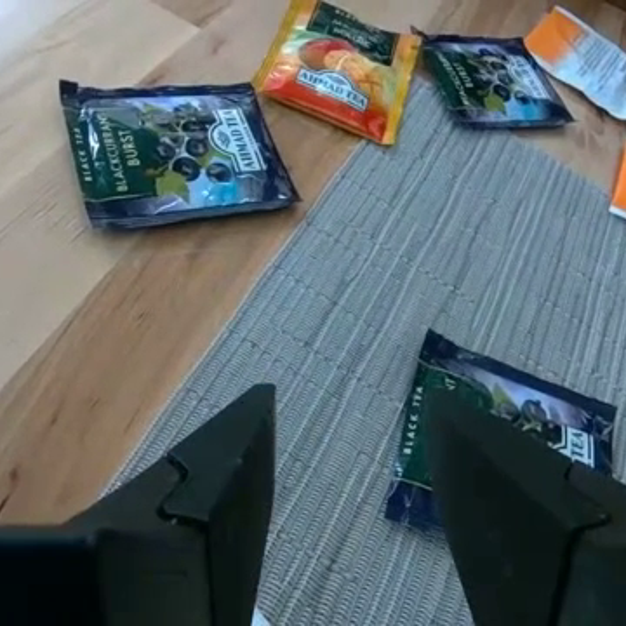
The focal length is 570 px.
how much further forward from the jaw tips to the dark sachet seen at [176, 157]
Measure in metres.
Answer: 0.113 m.
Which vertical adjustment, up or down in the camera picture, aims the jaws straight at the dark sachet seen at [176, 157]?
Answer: Up.
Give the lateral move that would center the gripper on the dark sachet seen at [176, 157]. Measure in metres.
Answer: Left by 0.058 m.
